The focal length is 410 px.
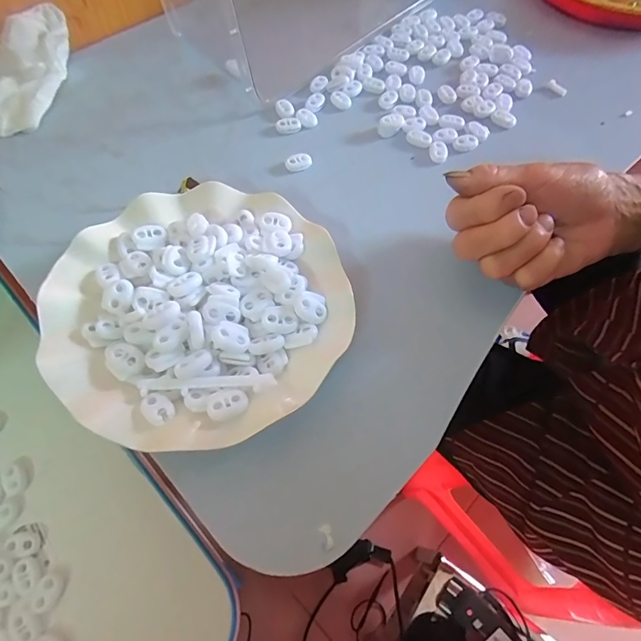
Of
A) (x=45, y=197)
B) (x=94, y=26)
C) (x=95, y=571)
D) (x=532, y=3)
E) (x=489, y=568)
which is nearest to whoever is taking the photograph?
(x=95, y=571)

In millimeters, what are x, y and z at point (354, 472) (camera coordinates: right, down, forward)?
(19, 87, 233)

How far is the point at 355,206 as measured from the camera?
13.03 inches

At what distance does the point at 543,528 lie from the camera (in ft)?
1.215

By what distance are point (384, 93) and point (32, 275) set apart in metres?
0.333

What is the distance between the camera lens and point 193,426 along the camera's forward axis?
8.59 inches

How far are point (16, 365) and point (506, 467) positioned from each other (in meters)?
0.442

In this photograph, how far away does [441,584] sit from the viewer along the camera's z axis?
25.52 inches

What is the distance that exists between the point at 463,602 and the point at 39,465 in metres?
0.608

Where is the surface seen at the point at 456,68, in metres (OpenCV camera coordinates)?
(0.134, -0.249, 0.406)

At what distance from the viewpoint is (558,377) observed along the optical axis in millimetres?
405

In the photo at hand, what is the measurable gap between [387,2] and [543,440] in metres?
0.494

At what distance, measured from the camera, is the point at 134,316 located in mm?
244

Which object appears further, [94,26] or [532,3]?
[532,3]

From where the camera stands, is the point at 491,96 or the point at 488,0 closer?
the point at 491,96

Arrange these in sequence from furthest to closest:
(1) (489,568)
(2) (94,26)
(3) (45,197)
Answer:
(1) (489,568), (2) (94,26), (3) (45,197)

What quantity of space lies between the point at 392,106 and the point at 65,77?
1.016 feet

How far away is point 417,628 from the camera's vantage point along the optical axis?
2.022ft

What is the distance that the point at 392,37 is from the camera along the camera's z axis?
42.4cm

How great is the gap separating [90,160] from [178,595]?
0.335m

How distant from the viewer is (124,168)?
0.339m

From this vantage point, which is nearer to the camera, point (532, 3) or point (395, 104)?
point (395, 104)

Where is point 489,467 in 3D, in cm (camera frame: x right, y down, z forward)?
(16.8, 14.7, 40.8)
